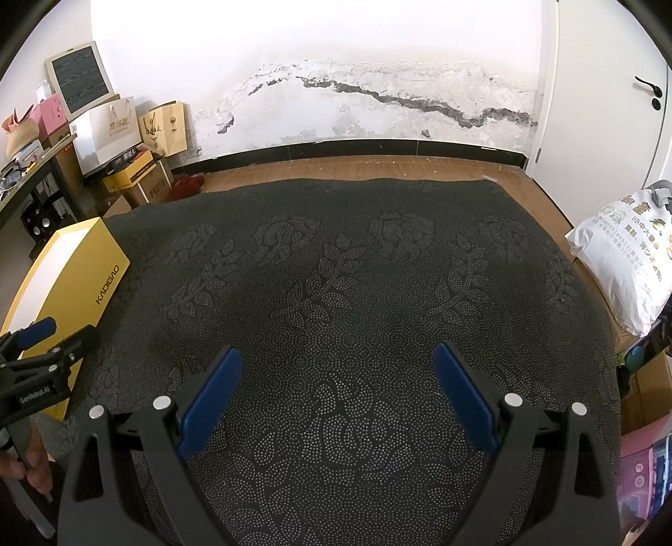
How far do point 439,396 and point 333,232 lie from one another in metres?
0.24

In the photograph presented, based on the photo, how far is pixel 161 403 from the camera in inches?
2.49

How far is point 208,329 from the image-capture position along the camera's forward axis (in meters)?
0.27

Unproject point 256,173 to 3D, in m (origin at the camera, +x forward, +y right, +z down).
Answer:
(1.465, -0.483, -0.606)

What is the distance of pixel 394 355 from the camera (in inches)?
9.19

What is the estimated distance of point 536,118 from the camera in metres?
1.08

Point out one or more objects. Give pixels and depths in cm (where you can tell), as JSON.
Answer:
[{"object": "white printed sack", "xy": [627, 253]}, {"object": "wooden floor", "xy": [359, 167], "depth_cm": 139.2}]

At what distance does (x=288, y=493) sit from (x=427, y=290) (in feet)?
0.81

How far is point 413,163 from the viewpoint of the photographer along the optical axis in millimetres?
1408

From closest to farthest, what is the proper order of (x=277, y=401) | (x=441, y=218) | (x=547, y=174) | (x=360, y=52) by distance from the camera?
1. (x=277, y=401)
2. (x=441, y=218)
3. (x=360, y=52)
4. (x=547, y=174)

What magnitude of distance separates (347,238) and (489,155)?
161.7 cm

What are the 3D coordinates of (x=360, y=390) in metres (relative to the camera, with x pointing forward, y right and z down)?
(0.214, 0.022, 0.103)

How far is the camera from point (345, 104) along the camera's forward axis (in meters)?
1.26

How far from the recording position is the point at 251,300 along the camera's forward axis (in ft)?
0.95

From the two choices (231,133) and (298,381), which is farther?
(231,133)

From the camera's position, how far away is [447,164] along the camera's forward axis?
1395 millimetres

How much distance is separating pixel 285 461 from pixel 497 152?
1887 mm

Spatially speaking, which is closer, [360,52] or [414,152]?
[360,52]
